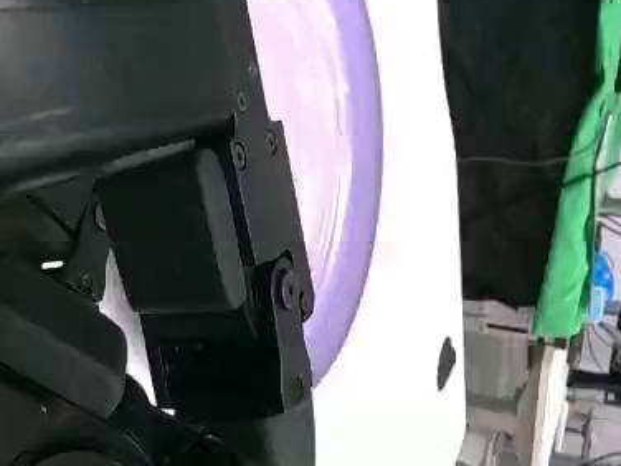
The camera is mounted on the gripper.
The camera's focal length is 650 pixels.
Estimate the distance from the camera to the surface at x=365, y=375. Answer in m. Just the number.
0.466
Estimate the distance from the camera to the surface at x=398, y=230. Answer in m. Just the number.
0.498
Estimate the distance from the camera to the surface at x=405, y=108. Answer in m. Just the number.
0.480
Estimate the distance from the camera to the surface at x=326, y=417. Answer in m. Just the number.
0.399
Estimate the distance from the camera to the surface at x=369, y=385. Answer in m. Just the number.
0.472
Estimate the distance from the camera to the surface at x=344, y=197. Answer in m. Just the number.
0.370
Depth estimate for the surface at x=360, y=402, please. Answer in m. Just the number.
0.460
